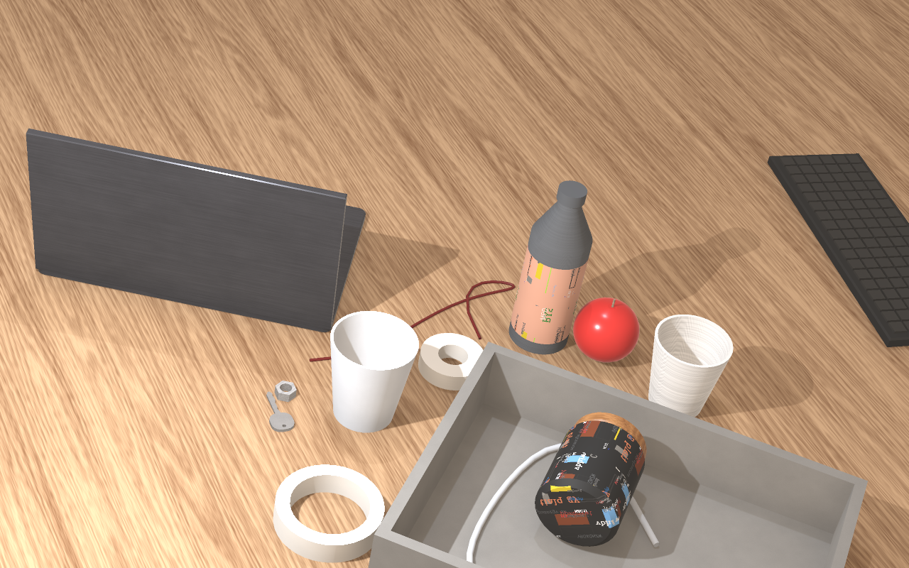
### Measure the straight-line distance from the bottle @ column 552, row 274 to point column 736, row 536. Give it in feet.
1.1 ft.

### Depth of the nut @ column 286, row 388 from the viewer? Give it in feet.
5.9 ft.

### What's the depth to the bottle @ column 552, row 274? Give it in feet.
6.0 ft.

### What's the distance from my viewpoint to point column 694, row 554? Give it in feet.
5.6 ft.

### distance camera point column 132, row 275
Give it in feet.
6.1 ft.

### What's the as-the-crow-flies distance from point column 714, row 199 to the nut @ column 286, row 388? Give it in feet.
2.2 ft.

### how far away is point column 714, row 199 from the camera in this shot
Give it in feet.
7.1 ft.

